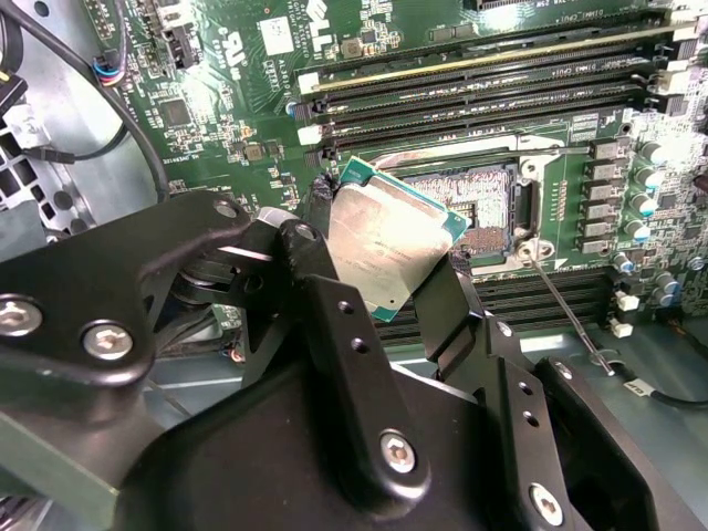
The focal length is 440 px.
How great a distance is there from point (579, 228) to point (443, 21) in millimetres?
124

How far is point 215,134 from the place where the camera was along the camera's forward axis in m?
0.201

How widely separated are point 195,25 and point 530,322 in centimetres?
23.2

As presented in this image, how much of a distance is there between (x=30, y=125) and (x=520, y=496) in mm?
250

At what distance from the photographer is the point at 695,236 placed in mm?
226

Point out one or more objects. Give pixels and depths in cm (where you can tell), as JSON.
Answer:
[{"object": "cpu", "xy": [387, 238], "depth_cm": 14.2}, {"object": "thin locking lever", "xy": [566, 305]}]

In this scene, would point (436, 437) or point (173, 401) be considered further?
point (173, 401)

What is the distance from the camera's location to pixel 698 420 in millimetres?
211

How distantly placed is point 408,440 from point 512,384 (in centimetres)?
3.9

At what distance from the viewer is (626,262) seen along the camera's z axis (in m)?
0.227

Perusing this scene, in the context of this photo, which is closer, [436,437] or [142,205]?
[436,437]

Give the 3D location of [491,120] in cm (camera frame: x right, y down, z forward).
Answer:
(6.2, -6.4, 19.3)

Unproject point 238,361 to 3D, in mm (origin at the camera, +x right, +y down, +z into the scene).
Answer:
(-72, 62, 277)

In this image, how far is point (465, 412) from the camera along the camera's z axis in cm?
9.0

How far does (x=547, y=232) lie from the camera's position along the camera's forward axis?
0.746 feet

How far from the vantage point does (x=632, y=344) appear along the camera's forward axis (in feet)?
0.828

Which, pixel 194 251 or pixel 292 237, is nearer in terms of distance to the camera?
pixel 194 251

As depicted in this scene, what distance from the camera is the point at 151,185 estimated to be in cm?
22.8
